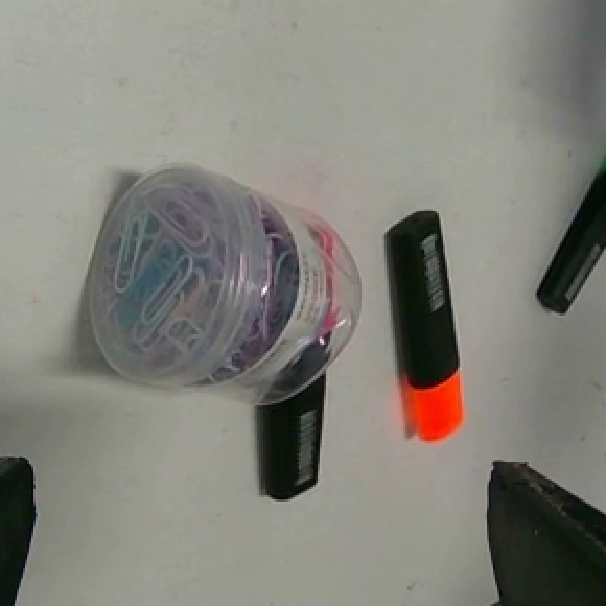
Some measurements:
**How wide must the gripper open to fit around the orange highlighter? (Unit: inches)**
1.0 inches.

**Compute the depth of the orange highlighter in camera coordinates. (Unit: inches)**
12.9 inches.

